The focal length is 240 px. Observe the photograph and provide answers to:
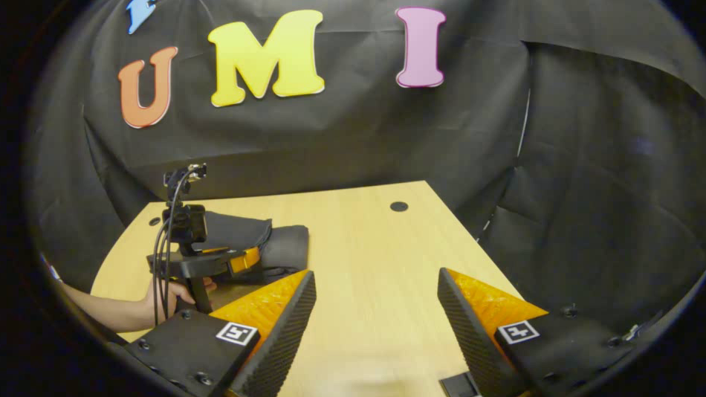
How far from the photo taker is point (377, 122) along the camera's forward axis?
2.261ft

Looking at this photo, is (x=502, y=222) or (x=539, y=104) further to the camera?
(x=502, y=222)

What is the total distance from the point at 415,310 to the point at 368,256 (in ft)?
0.61

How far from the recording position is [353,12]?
1.606 feet

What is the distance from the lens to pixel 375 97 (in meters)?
0.64

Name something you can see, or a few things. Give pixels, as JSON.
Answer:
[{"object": "jeans", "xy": [256, 242]}]

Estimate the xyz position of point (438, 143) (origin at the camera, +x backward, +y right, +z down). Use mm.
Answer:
(-753, 289, -210)

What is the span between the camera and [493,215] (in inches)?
37.05

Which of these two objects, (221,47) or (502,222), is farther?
(502,222)

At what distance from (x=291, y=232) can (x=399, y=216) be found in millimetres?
297

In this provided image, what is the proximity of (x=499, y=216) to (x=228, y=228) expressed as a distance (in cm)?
102.2

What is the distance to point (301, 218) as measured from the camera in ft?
2.24

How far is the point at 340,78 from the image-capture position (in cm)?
59.9

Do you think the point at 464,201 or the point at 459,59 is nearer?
the point at 459,59

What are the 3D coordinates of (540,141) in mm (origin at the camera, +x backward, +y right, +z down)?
(-653, 680, -221)

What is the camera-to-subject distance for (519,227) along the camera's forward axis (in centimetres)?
82.9

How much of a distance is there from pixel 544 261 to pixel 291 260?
94.9 centimetres

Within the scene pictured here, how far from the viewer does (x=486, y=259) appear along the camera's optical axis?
0.48 m
